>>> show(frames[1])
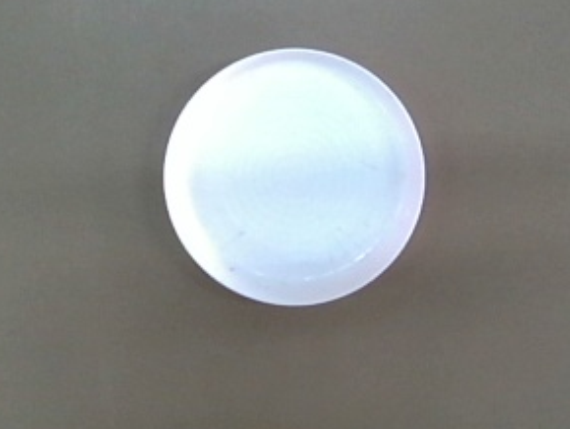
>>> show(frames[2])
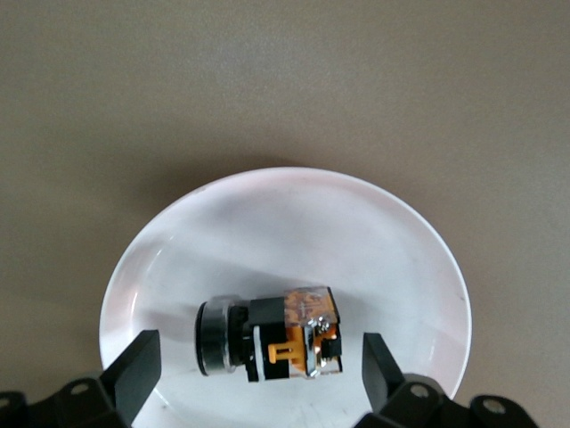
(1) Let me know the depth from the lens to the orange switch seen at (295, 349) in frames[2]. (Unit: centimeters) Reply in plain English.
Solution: About 15.4 cm.
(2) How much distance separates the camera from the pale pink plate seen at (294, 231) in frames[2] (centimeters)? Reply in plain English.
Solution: The pale pink plate seen at (294, 231) in frames[2] sits about 17.1 cm away.
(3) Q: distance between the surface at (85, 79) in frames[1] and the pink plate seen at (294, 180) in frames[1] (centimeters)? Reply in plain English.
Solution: About 16.5 cm, straight-line.
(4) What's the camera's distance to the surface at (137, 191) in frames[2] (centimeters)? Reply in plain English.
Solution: Maybe 16.7 cm.
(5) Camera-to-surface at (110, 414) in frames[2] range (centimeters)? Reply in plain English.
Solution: The surface at (110, 414) in frames[2] sits about 9.0 cm away.
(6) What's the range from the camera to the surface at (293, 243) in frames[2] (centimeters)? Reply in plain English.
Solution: The camera is 17.3 cm from the surface at (293, 243) in frames[2].
